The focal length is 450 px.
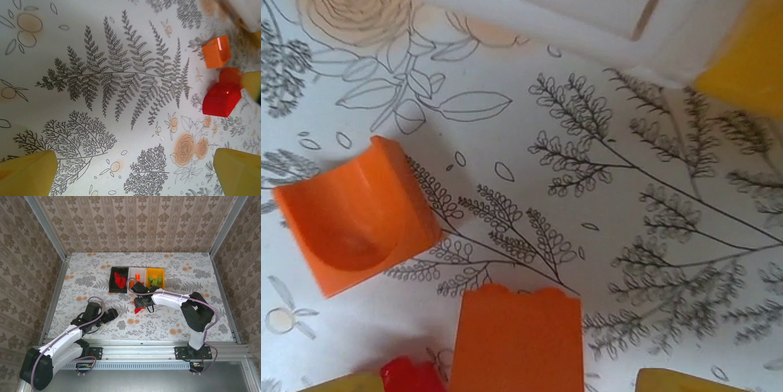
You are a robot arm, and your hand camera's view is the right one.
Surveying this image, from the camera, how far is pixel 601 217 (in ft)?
0.423

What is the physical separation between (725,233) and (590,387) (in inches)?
2.34

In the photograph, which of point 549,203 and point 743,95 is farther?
point 549,203

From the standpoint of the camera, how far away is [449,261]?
12.9cm

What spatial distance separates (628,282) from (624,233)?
0.015m

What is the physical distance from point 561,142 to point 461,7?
0.155 ft

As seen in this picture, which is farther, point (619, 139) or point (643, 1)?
point (619, 139)

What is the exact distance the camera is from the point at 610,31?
93mm

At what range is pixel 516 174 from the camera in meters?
0.129

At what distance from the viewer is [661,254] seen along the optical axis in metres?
0.129

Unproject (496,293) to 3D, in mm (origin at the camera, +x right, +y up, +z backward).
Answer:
(-7, -26, -118)

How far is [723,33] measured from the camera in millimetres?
86

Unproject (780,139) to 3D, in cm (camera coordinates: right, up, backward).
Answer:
(7.3, 1.6, -12.8)

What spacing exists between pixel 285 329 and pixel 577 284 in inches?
3.52

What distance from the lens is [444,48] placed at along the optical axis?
128mm

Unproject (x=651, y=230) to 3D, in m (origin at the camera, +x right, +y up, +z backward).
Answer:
(0.037, -0.010, -0.129)

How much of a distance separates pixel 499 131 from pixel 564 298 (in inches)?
1.97

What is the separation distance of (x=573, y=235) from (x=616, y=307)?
2.5cm

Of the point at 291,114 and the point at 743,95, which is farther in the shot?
the point at 291,114

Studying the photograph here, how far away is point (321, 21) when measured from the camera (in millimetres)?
128

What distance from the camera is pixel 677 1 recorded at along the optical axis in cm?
8.5
